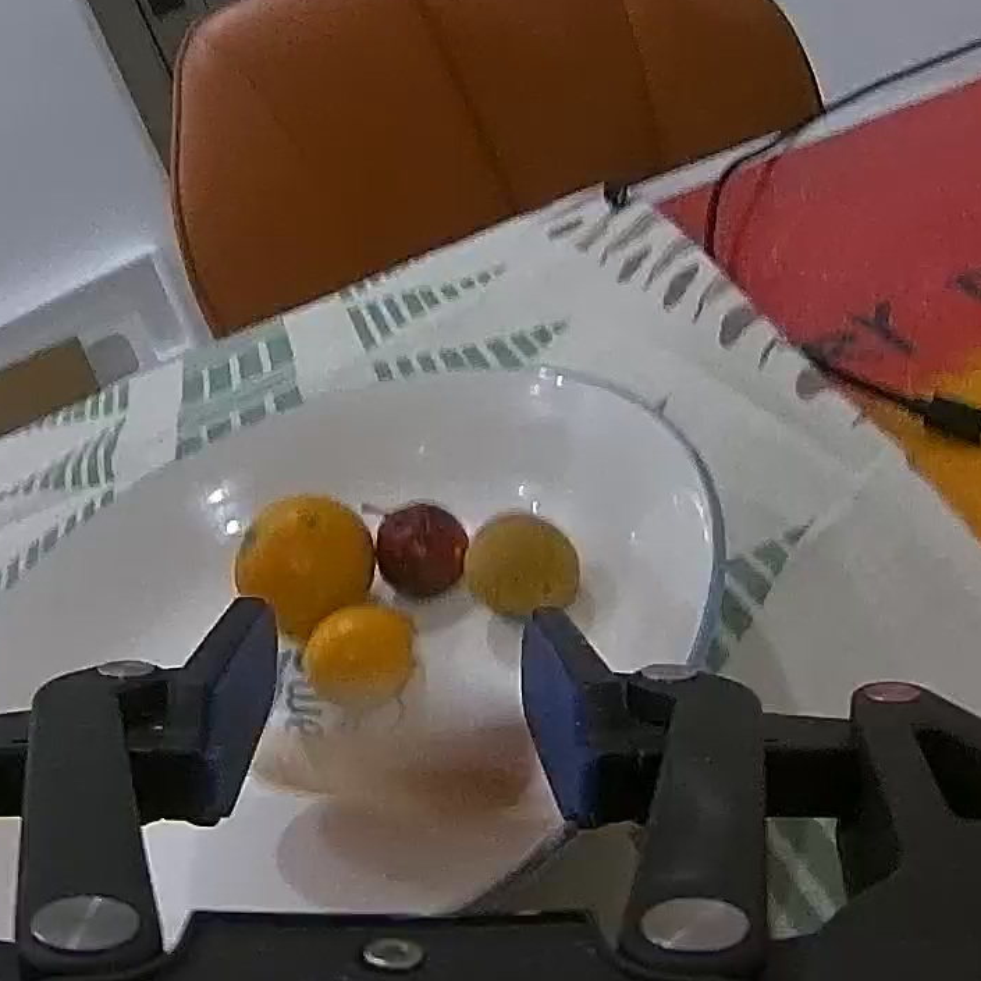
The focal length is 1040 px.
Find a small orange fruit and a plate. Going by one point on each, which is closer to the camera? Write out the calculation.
Small orange fruit: at (359, 660), depth ≈ 23.4 cm
Plate: at (413, 804), depth ≈ 20.4 cm
Depths: 20.4 < 23.4
Closer: plate
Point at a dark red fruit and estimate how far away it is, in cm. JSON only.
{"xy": [420, 540], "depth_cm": 26.4}
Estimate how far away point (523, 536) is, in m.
0.24
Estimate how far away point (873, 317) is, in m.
0.33
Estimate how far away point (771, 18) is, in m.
0.70
